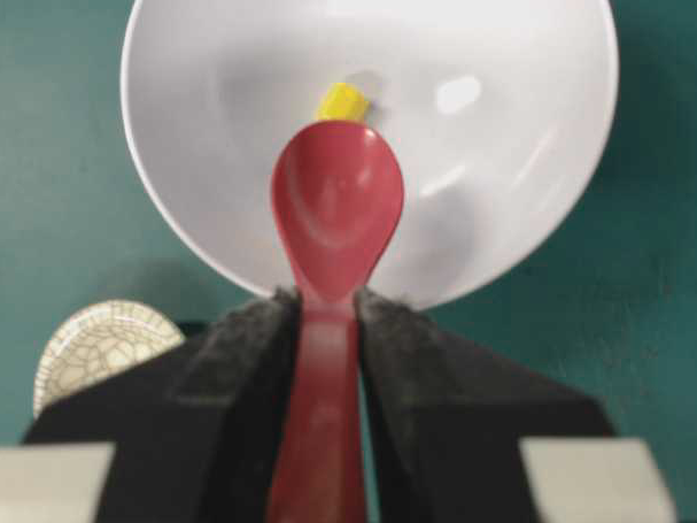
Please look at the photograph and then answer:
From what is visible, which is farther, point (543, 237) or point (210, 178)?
point (210, 178)

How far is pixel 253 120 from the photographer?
28.2 centimetres

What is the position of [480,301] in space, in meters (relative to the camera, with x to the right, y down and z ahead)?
(0.050, 0.015, 0.286)

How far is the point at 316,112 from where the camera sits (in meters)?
0.291

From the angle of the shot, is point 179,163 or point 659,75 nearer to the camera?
point 179,163

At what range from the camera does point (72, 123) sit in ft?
1.020

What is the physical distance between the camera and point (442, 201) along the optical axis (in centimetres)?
27.1

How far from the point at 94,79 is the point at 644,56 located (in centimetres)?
22.2

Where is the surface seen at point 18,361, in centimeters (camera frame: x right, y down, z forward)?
(-13.4, 4.1, 30.1)

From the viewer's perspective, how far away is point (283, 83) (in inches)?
11.38

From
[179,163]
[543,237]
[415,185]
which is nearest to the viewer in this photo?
[543,237]

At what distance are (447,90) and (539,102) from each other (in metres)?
0.041

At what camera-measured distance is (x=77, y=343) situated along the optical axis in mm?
273

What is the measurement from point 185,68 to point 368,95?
71 millimetres

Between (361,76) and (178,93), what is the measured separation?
7.4cm

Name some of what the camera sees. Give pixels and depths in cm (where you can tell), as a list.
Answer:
- bowl (519,129): 26.2 cm
- block (342,100): 27.5 cm
- spoon (338,210)

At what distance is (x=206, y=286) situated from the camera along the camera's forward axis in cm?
29.7

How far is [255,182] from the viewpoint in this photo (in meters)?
0.274
